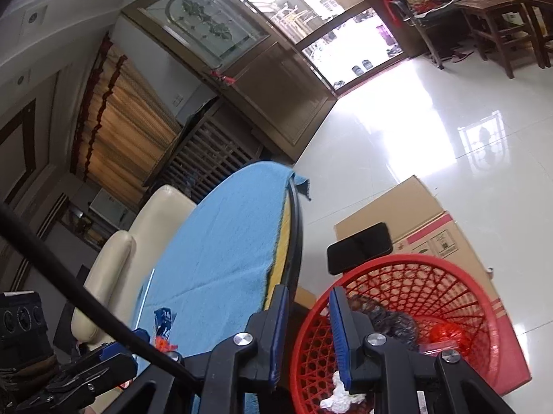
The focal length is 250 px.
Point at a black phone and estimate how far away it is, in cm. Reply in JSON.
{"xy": [359, 246], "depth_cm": 50.2}
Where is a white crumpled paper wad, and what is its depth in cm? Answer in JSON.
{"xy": [343, 400], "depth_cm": 25.0}
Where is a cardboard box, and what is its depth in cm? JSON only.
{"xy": [401, 205], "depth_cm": 49.2}
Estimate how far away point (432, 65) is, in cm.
156.4
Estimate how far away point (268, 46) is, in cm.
180.7
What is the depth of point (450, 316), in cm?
26.9
